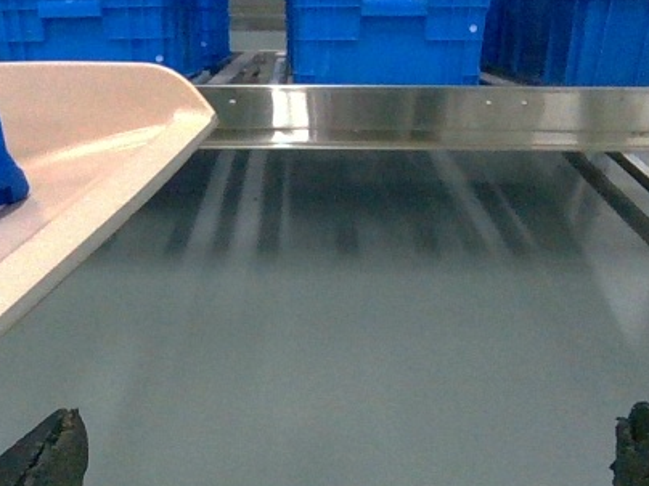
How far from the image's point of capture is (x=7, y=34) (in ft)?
3.885

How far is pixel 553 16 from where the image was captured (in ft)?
3.941

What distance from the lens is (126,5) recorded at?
121.6 cm

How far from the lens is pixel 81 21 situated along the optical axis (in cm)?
116.3

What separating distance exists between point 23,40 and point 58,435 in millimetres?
1283

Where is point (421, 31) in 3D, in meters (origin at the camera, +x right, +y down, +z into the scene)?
(0.169, -0.373, 1.200)

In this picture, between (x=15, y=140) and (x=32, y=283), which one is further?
(x=15, y=140)

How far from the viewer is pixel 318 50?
1.101 metres

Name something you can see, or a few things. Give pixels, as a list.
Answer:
- tray [50, 233]

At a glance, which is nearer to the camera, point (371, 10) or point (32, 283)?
point (32, 283)

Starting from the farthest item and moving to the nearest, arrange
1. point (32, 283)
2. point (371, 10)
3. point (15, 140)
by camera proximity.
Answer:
1. point (371, 10)
2. point (15, 140)
3. point (32, 283)

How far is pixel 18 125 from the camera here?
33.2 centimetres

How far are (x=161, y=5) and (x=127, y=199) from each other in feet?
3.622

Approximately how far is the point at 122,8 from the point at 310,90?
1.310 ft

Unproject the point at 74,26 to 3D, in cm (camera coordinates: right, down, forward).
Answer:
(-44.9, -38.9, 116.0)

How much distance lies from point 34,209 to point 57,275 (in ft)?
0.278

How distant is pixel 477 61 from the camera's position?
1228 mm

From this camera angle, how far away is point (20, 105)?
33.2cm
